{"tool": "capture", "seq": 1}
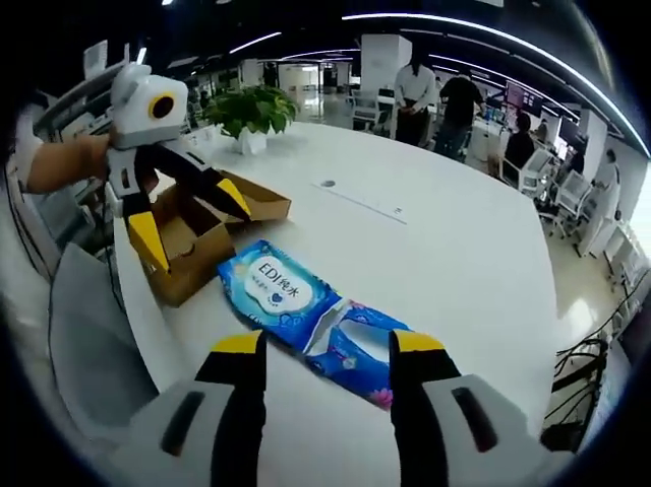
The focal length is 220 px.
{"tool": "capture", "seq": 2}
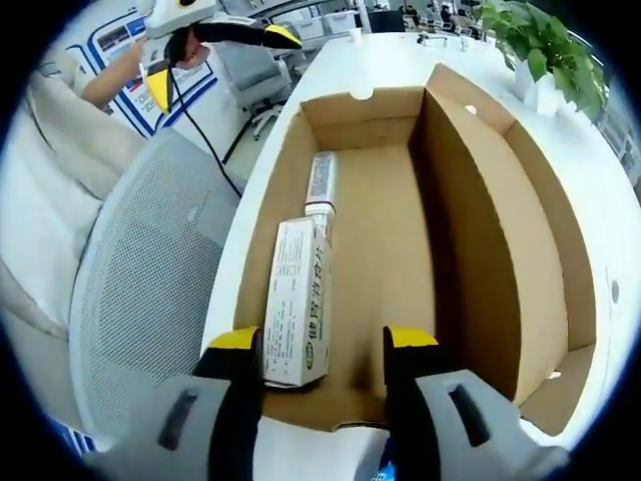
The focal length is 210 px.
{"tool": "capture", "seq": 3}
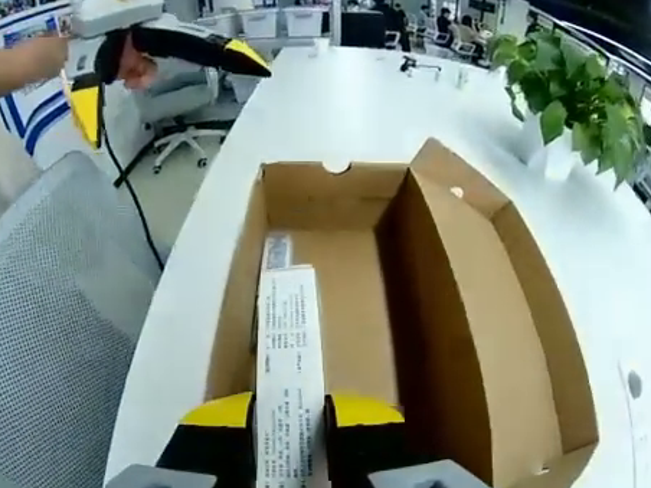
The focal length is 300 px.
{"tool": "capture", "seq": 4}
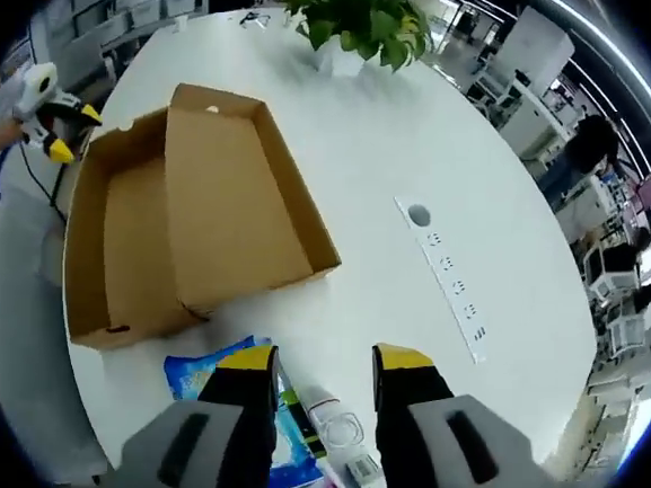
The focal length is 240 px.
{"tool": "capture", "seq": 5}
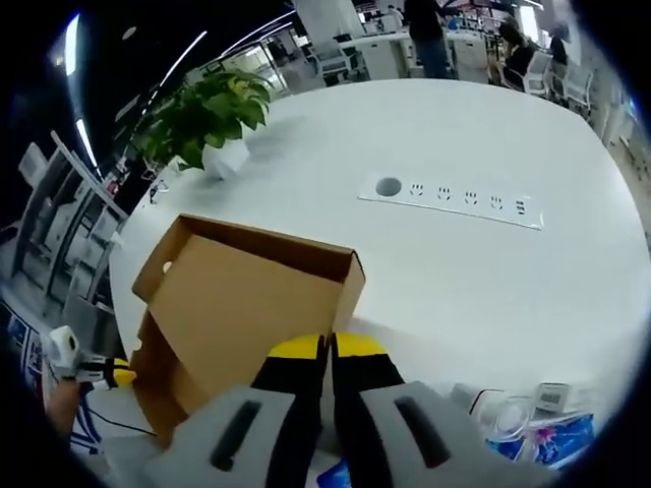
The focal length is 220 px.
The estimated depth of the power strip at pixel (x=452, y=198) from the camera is 26.3 centimeters.
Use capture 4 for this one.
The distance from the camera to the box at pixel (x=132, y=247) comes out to 24.7 centimeters.
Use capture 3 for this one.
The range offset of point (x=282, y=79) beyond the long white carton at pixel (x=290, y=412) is 71.8 centimeters.
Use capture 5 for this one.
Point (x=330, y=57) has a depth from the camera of 210.3 centimeters.
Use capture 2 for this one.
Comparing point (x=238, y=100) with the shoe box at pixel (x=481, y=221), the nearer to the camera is the shoe box at pixel (x=481, y=221).
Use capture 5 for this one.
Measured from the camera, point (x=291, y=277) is 18.3 centimeters away.
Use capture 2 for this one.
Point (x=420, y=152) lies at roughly 23.1 centimeters from the camera.
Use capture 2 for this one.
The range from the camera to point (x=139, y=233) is 18.1 centimeters.
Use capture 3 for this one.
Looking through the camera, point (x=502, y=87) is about 105.7 centimeters away.
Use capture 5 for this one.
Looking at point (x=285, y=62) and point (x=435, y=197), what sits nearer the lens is point (x=435, y=197).
